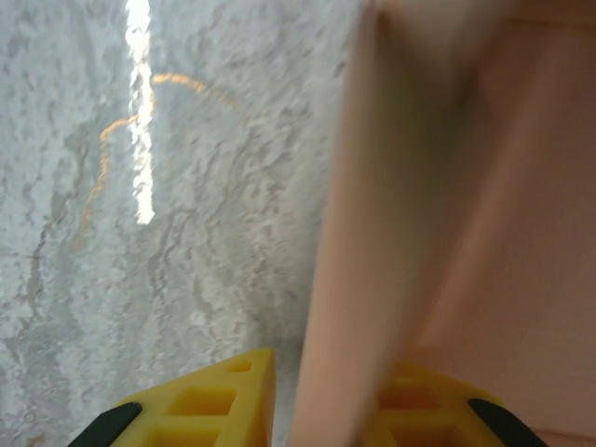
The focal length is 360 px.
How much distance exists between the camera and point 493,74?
68 mm

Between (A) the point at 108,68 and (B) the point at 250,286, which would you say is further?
(B) the point at 250,286

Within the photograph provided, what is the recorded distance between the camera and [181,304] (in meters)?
0.10

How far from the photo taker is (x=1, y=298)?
0.10 m

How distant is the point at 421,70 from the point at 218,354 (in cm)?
8.8

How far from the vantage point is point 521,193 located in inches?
3.03

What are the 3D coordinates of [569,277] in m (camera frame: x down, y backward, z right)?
(0.013, -0.084, 0.063)

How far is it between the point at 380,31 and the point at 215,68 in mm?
32

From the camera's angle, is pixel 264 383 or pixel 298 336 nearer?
pixel 264 383

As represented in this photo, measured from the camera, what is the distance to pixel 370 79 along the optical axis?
2.74 inches

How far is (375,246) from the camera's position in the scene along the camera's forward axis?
3.34 inches

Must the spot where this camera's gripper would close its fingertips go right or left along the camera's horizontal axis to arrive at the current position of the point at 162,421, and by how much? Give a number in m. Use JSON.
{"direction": "left", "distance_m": 0.023}

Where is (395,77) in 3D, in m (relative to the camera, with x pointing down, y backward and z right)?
(-0.028, -0.070, 0.019)

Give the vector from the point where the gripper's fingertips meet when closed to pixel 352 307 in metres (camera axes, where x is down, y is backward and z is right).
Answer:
(-0.014, 0.002, 0.012)

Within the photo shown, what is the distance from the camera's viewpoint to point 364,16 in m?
0.07

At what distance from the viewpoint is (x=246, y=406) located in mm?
63

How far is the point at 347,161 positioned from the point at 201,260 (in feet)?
0.14

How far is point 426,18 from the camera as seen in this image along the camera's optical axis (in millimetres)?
65

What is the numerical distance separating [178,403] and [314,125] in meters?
0.06

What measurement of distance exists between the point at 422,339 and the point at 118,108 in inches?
3.58

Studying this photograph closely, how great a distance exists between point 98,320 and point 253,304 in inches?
1.77

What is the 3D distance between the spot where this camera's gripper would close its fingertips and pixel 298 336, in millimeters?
7

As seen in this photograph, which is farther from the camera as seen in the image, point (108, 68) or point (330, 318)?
point (330, 318)

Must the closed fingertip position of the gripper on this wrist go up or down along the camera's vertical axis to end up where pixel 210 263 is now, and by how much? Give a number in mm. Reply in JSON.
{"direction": "up", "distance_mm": 26}

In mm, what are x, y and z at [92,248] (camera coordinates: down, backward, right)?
(6, -90, -51)
